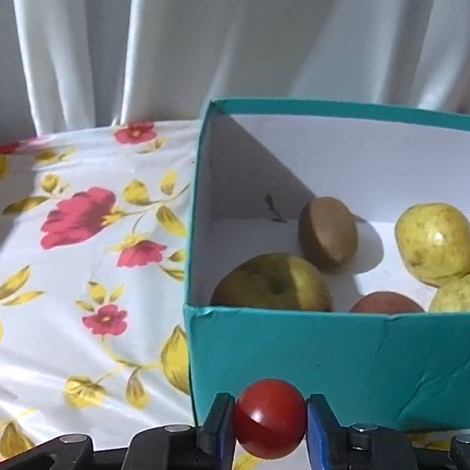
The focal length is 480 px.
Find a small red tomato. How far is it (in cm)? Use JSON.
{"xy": [269, 427], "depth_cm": 13.4}
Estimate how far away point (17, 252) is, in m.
0.352
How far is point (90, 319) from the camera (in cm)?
30.8
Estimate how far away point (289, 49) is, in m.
0.479
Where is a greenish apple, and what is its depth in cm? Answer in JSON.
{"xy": [272, 285], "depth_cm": 25.9}
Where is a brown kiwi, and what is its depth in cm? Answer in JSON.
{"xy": [328, 234], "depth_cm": 33.3}
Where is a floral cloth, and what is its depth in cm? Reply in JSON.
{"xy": [11, 279], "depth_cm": 33.1}
